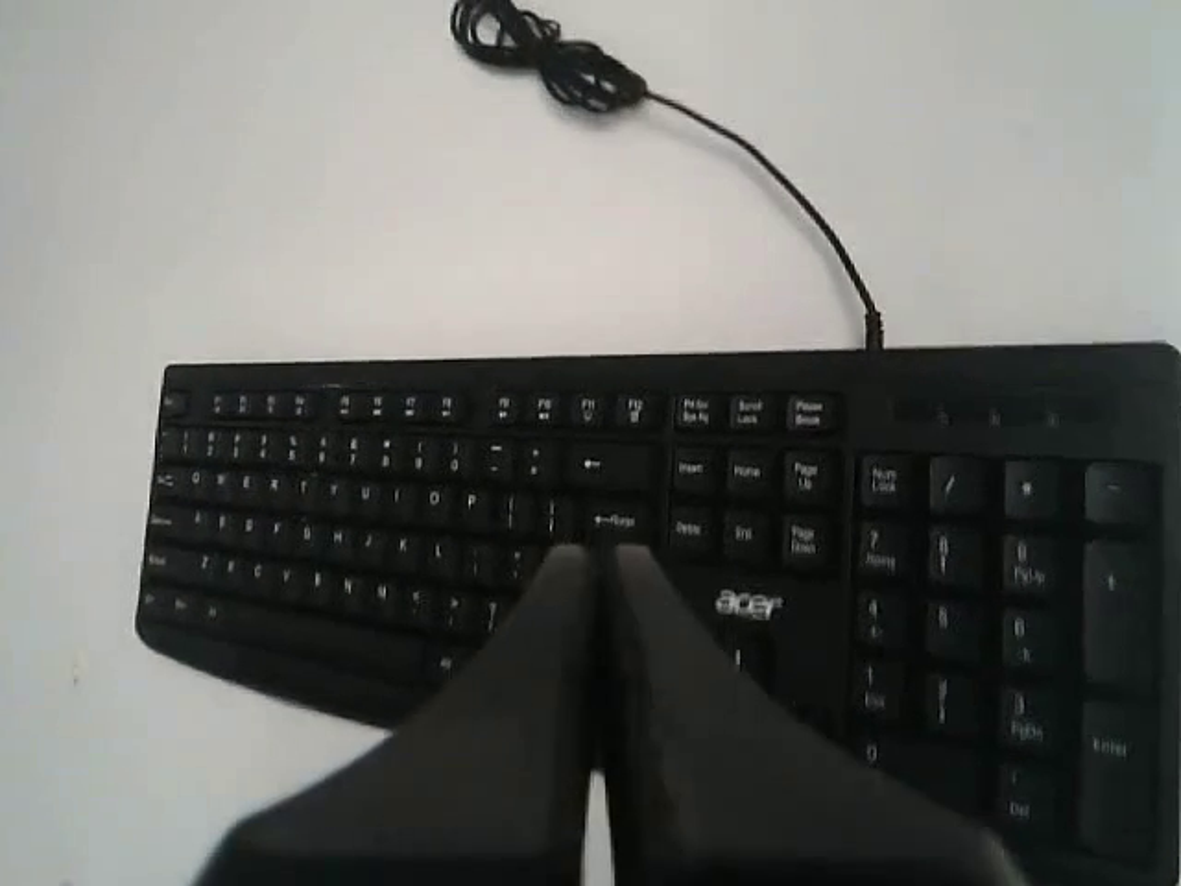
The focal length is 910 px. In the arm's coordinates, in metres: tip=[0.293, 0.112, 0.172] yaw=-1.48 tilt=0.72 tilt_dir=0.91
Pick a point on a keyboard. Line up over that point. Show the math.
Keyboard: at (925, 539)
Going straight down, the gripper lands at: (898, 584)
Offset right in the picture ≈ 0.007 m
Offset up in the picture ≈ 0.013 m
Picture right, in the arm's axes = (cos(yaw), sin(yaw)) = (cos(-1.48), sin(-1.48)) = (0.091, -0.996)
Picture up, in the arm's axes = (-sin(yaw), cos(yaw)) = (0.996, 0.091)
Move = offset right × picture right + offset up × picture up = 0.007 × (0.091, -0.996) + 0.013 × (0.996, 0.091) = (0.014, -0.006) m
Target = tip + move = (0.293, 0.112) + (0.014, -0.006) = (0.307, 0.106) m
Distance to move = √(0.014² + (-0.006)²) = 0.015 m
Already lined up (within 0.02 m)? 0.015 < 0.02, so yes
